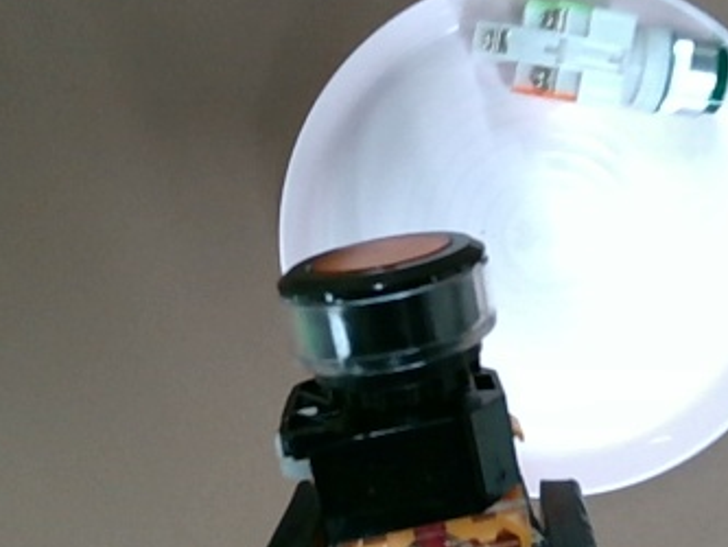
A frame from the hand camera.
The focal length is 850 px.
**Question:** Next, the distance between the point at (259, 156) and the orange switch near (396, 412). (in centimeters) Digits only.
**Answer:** 18.5

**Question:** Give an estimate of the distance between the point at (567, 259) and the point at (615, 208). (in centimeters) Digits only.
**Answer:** 2.5

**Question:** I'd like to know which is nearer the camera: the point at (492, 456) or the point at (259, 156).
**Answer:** point at (492, 456)

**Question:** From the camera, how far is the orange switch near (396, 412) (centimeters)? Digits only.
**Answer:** 14.1

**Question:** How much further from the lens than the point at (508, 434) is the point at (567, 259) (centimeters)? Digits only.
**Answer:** 15.8

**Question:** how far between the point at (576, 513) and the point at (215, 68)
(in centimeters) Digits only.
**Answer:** 21.6

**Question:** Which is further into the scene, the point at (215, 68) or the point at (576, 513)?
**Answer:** point at (215, 68)

